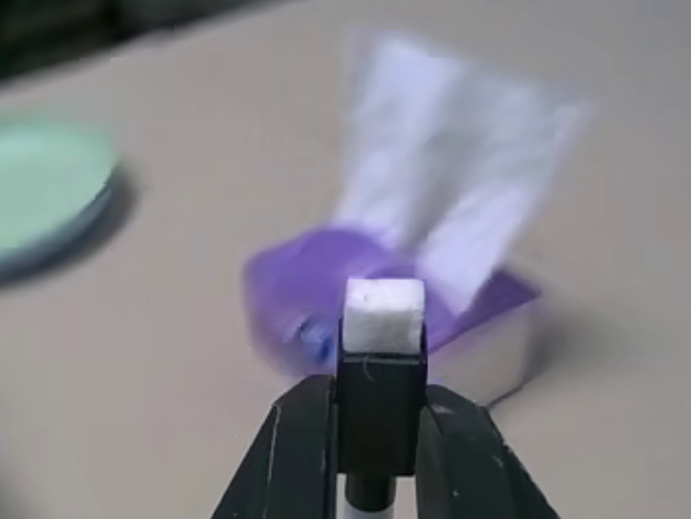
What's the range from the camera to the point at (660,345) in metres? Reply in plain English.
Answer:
0.436 m from the camera.
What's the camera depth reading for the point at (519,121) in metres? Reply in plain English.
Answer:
The camera is 0.333 m from the point at (519,121).
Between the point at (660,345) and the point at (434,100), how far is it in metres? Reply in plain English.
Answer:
Roughly 0.201 m in a straight line.
